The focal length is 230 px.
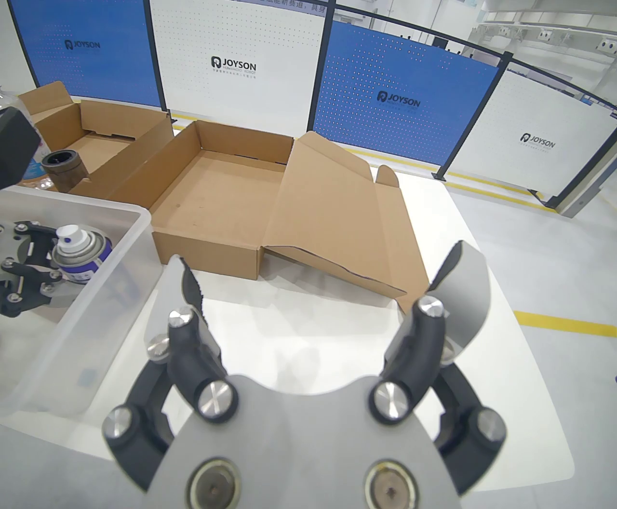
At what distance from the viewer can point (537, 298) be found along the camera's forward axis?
55.99 inches

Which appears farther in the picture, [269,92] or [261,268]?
[269,92]

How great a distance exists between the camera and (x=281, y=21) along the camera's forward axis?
67.71 inches

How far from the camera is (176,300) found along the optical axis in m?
0.087

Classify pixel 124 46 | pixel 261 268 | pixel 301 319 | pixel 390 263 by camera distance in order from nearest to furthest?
1. pixel 301 319
2. pixel 261 268
3. pixel 390 263
4. pixel 124 46

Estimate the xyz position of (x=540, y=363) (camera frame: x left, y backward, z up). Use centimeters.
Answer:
(-121.3, -111.8, -61.8)

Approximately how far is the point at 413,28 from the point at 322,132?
3.550 ft

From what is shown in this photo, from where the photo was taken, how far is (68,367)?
168mm

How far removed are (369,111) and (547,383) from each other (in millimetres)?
2290

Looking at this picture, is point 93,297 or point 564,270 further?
point 564,270

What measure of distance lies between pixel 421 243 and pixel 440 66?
7.040 ft

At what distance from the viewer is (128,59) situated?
1.961 meters

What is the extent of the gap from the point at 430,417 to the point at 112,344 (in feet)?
1.130

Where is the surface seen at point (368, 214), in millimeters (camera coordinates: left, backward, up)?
(-111, -428, 57)

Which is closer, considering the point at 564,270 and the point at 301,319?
the point at 301,319

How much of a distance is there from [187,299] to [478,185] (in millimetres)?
2997

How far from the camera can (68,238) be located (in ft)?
0.599

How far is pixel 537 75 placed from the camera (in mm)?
1711

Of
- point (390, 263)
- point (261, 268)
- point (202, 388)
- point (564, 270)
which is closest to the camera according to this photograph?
point (202, 388)

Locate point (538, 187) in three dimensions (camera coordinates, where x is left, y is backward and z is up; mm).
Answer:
(-2466, -2339, 621)

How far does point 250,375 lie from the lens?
0.241 m

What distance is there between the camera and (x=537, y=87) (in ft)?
5.685

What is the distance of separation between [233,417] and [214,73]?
8.761ft
